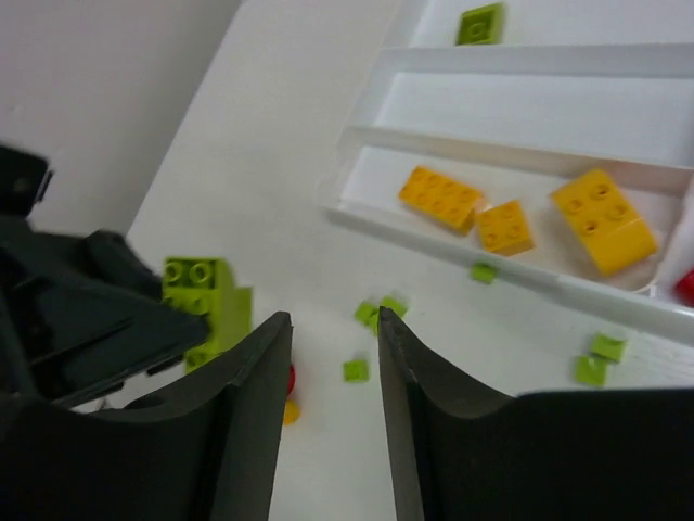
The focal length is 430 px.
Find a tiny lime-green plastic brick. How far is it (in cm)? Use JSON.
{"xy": [591, 368], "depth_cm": 25.3}
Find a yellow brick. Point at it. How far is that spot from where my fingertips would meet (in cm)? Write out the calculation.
Where the fingertips would meet: pixel (333, 319), depth ≈ 14.9 cm
Yellow brick: pixel (603, 219), depth ≈ 24.2 cm
Ahead = object depth − fingertip depth = 24.2 − 14.9 = 9.3 cm
Right of the fingertips ≈ 15.0 cm
Down from the fingertips ≈ -4.4 cm
Distance = √(ahead² + right² + down²) = √(9.3² + 15.0² + (-4.4)²) = 18.2 cm
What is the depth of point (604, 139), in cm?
29.1
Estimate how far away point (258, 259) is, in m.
0.449
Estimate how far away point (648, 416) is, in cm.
3.3
